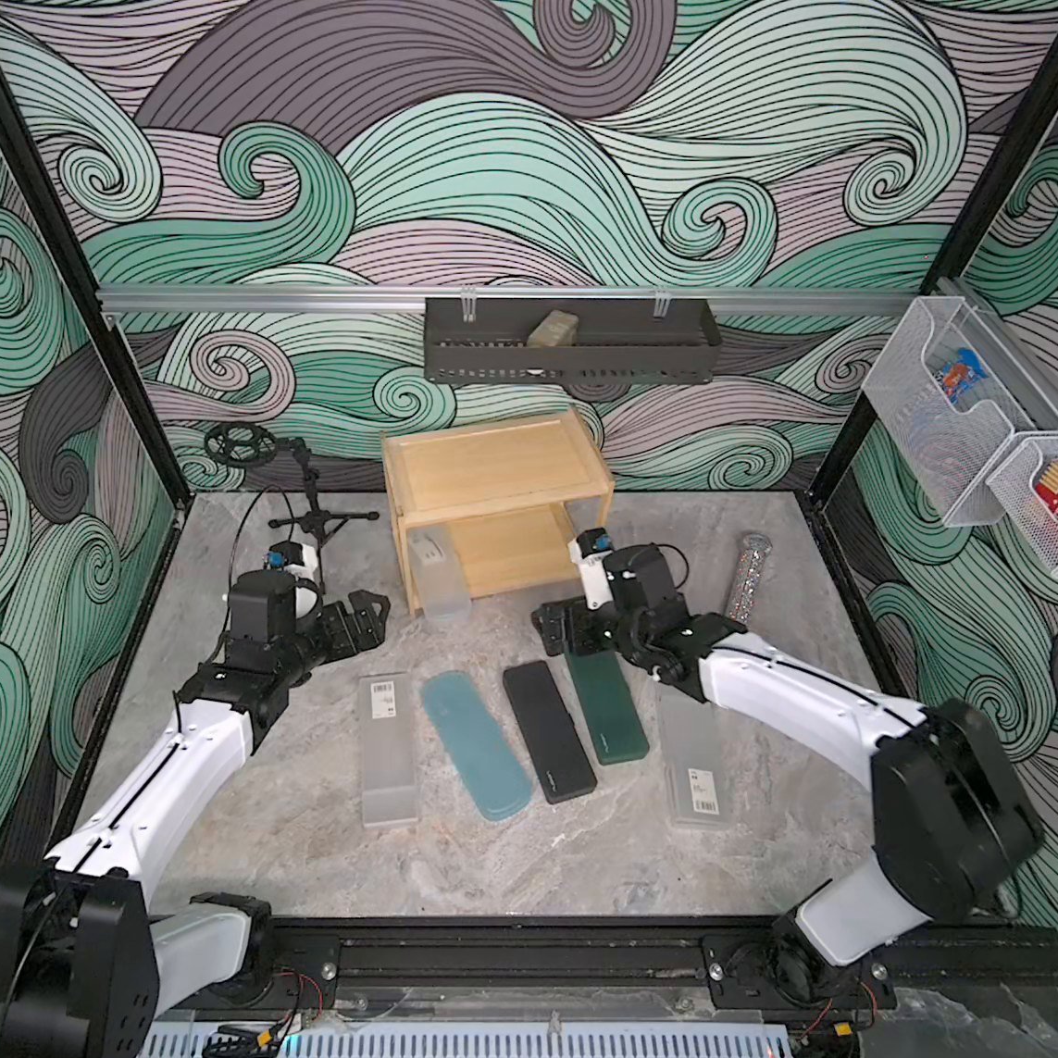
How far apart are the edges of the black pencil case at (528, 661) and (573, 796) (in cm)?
19.4
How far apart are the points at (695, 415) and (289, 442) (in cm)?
67.7
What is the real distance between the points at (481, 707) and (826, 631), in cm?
54.8
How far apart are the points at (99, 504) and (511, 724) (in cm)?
70.1
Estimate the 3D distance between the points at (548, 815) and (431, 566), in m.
0.420
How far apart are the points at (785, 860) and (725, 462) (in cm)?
68.1
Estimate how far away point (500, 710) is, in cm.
96.2
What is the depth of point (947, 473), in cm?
83.0
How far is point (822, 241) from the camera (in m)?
0.927
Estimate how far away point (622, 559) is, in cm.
71.1
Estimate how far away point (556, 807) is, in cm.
87.1
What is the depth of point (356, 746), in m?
0.934
